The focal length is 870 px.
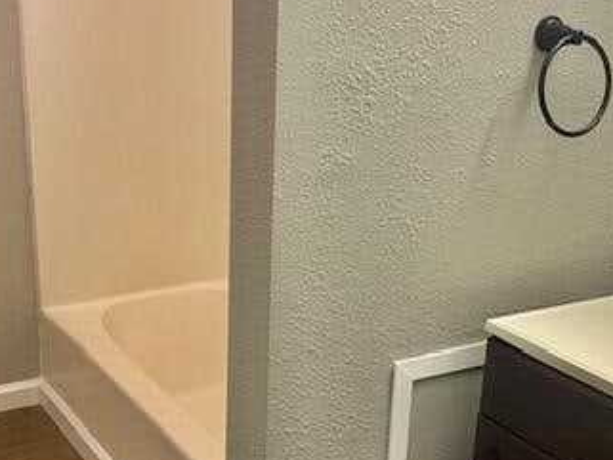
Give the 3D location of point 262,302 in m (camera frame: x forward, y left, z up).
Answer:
(1.31, 0.07, -0.11)

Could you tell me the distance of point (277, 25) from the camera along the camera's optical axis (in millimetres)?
1193

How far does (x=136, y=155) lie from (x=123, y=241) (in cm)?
29

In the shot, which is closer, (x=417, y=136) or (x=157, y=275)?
(x=417, y=136)

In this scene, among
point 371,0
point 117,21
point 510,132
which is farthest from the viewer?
point 117,21

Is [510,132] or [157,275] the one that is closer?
[510,132]

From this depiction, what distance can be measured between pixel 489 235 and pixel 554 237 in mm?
172

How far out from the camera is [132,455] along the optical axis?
88.8 inches

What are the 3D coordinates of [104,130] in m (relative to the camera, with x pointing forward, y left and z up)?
(2.73, 0.64, 0.31)

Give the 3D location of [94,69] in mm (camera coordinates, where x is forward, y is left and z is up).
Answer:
(2669, 656, 495)

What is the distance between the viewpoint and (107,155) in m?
2.76

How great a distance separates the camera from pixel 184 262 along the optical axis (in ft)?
9.83

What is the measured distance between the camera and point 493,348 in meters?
1.50

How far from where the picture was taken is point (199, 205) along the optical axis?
9.59 ft

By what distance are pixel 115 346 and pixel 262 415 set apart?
1280 millimetres

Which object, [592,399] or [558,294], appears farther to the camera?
[558,294]

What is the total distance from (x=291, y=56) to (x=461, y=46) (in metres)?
0.32

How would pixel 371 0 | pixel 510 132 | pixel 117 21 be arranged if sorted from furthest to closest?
pixel 117 21 → pixel 510 132 → pixel 371 0

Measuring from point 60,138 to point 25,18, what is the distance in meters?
0.37

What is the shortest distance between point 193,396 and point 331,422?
1486 mm

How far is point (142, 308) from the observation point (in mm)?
2860

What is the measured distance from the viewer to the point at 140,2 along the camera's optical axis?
2.67 metres

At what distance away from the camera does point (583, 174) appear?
5.36 feet
